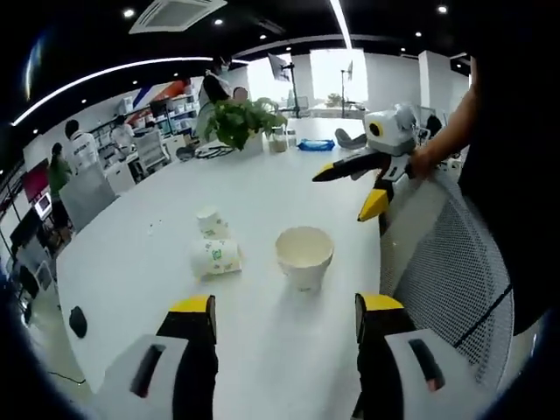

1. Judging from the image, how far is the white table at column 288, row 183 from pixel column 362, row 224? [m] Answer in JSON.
{"result_m": 0.280}
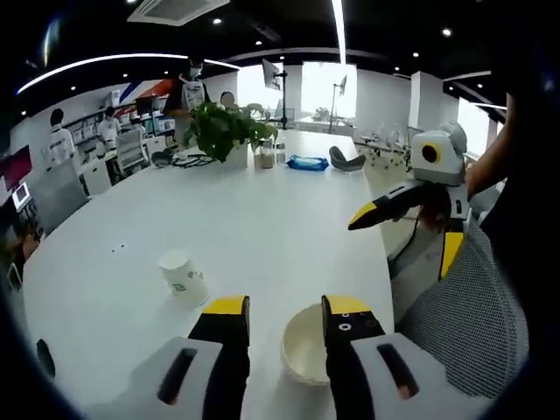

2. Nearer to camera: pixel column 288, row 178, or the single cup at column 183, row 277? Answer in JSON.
{"result": "single cup at column 183, row 277"}
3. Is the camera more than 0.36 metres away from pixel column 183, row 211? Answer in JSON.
{"result": true}
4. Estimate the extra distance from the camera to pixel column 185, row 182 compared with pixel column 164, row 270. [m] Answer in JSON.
{"result_m": 0.457}
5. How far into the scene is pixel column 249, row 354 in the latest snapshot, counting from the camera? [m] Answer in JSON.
{"result_m": 0.188}
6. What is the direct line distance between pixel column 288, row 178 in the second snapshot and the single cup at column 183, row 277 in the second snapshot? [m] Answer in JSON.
{"result_m": 0.538}
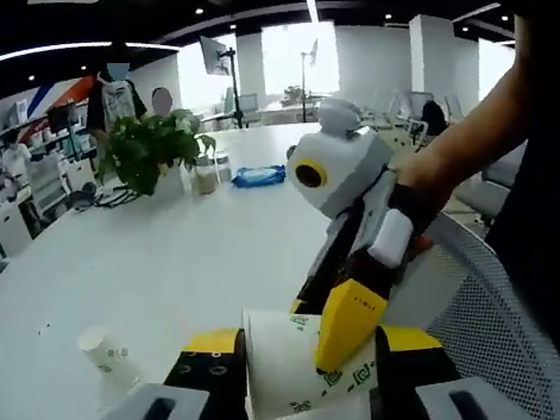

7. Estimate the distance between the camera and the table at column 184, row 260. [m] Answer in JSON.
{"result_m": 0.497}
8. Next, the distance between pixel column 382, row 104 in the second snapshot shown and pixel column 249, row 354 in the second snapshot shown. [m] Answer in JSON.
{"result_m": 5.796}
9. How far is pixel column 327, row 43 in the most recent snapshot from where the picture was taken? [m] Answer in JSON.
{"result_m": 4.505}
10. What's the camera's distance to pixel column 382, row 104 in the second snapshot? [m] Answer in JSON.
{"result_m": 4.118}
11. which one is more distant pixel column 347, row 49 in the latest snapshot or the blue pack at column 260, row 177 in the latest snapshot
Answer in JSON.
{"result": "pixel column 347, row 49 in the latest snapshot"}
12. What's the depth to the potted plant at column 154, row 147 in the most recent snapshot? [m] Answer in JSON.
{"result_m": 0.660}
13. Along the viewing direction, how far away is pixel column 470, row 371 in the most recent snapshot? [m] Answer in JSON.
{"result_m": 0.147}
